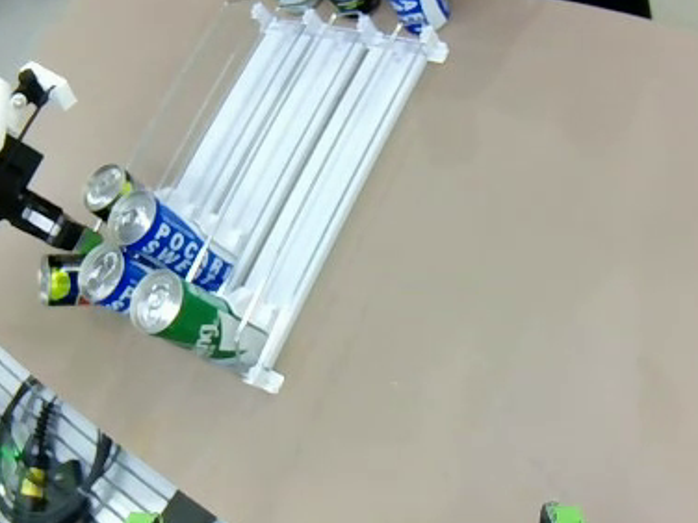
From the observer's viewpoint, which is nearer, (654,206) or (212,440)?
(654,206)

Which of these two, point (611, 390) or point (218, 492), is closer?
point (611, 390)

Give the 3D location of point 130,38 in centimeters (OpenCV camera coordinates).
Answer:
(-30.5, -31.6, 88.5)

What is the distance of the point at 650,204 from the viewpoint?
1.713 ft

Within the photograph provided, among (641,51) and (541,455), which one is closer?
(541,455)

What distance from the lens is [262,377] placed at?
592mm

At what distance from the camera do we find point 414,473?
52.6 cm

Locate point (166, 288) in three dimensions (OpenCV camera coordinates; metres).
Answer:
(-0.140, 0.019, 0.508)

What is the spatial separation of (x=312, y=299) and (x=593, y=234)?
0.255m

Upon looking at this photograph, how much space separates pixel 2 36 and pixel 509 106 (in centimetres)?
307.2

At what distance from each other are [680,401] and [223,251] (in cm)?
42.5

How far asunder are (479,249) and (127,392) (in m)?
0.387

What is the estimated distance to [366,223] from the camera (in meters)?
0.624

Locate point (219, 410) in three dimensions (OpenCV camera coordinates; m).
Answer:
(-0.122, 0.139, 0.620)

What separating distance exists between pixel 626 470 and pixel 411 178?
0.319m

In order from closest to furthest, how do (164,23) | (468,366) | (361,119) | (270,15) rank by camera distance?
(468,366) → (361,119) → (270,15) → (164,23)

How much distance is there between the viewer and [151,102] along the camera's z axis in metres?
0.814

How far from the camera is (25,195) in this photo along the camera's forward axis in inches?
20.63

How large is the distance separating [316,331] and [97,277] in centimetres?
19.9

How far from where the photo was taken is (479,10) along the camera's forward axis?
2.157 feet

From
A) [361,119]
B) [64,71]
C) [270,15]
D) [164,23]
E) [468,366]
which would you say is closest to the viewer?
[468,366]

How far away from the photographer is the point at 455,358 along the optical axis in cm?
54.6

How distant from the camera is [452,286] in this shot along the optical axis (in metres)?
0.569
